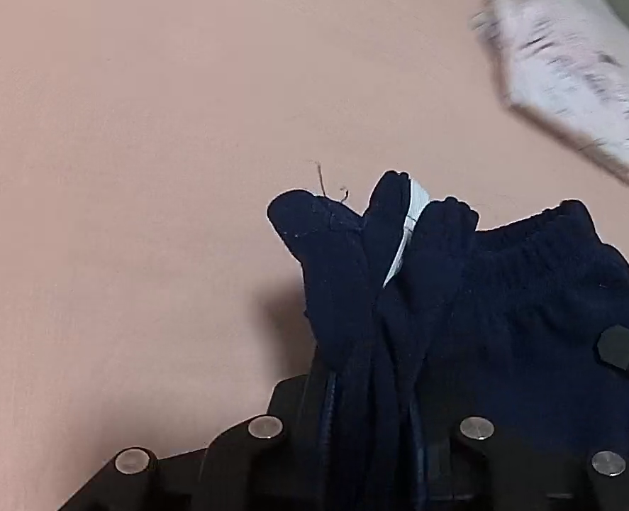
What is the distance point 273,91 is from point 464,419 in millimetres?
190

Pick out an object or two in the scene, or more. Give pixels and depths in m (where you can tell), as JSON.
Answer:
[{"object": "pink bed", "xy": [91, 170], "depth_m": 0.157}, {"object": "navy shorts", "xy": [515, 312]}]

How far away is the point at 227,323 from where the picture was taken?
0.157 metres

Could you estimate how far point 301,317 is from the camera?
17.1 centimetres

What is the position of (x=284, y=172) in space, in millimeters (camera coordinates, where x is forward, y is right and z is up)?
(200, -14, 39)

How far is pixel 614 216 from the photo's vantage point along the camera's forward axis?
35.3cm

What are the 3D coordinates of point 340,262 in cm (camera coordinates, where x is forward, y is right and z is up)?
(11.7, 0.7, -0.2)

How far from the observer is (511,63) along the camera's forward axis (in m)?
0.334

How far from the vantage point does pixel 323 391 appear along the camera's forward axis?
0.320ft

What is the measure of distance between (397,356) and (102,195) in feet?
0.406

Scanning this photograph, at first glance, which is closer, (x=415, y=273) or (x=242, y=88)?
(x=415, y=273)

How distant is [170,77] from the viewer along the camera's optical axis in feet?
0.638

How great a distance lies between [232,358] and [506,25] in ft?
1.242

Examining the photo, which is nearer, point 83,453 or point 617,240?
point 83,453

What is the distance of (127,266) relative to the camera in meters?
0.149

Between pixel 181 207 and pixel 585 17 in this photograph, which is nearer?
pixel 181 207

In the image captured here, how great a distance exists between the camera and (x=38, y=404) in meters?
0.114

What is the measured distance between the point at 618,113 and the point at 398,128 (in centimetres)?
35.9
